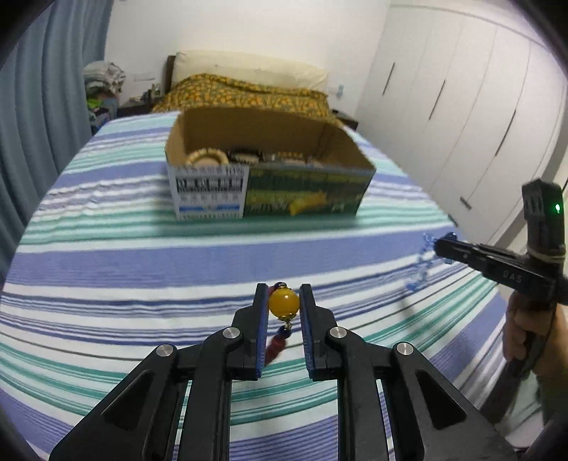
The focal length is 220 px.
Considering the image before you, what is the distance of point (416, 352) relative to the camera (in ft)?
0.205

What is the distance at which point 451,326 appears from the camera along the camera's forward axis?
223mm

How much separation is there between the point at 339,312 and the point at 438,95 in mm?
2325

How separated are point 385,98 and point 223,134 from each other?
2570 mm

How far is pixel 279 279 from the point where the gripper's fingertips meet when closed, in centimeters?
10.2

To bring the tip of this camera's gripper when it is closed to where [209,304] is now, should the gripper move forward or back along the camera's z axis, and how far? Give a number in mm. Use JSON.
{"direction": "forward", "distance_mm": 63}

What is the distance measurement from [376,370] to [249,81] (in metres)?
2.352

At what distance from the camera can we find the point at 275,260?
249 millimetres

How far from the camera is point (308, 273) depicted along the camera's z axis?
9.67 inches

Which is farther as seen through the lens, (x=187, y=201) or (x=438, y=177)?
(x=438, y=177)

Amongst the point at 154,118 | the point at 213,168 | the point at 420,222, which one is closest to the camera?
the point at 213,168

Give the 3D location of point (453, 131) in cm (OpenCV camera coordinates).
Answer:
(153.8, -93.6, 134.5)

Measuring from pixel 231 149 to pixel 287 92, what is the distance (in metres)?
1.986

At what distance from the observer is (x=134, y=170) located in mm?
307

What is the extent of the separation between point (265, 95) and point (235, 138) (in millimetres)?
1824

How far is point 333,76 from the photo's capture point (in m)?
2.094

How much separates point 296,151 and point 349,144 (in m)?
0.120

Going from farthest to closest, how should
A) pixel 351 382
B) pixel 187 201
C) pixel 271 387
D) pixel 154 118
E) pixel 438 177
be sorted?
1. pixel 438 177
2. pixel 154 118
3. pixel 187 201
4. pixel 271 387
5. pixel 351 382

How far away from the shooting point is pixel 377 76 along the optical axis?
203.0cm

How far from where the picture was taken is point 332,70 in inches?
79.85

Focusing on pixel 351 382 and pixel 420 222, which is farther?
pixel 420 222

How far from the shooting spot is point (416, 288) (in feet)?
0.859

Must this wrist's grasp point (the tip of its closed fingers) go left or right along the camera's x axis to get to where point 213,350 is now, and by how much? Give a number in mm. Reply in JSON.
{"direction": "left", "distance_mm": 25}

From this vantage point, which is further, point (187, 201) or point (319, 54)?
point (319, 54)

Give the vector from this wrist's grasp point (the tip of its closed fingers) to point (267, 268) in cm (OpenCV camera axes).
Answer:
(-1.6, 0.2, 10.7)

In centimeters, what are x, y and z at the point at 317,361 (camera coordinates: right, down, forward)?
(1.3, 4.5, 6.8)

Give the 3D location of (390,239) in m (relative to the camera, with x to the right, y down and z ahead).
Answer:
(0.175, 0.006, 0.324)
